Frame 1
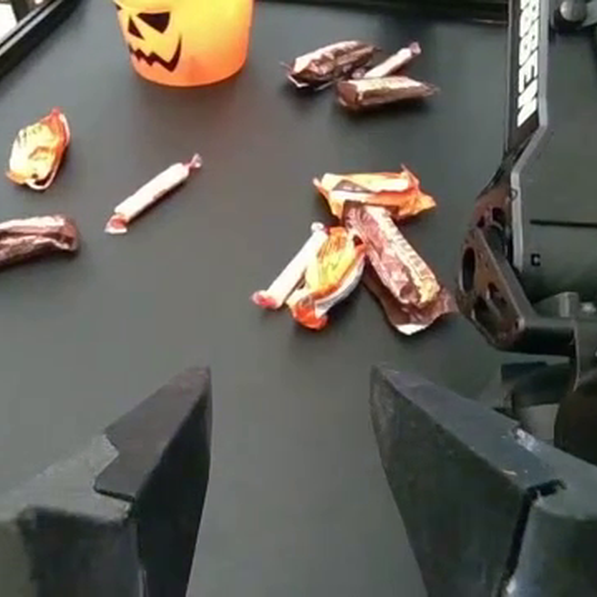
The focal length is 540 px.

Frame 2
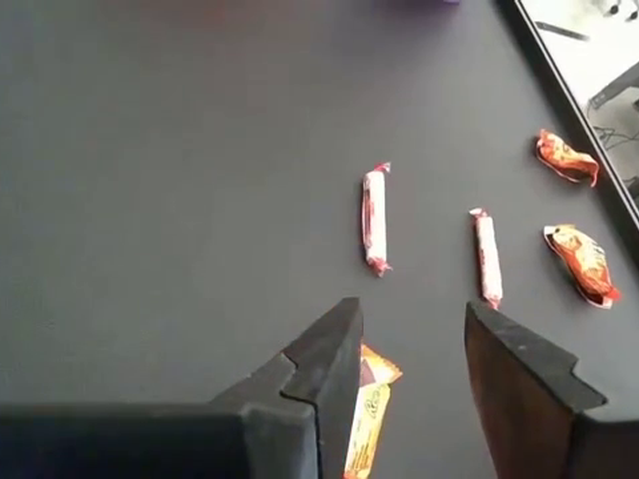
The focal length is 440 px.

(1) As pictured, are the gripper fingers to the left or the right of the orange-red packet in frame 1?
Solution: right
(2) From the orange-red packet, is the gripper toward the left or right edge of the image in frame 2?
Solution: left
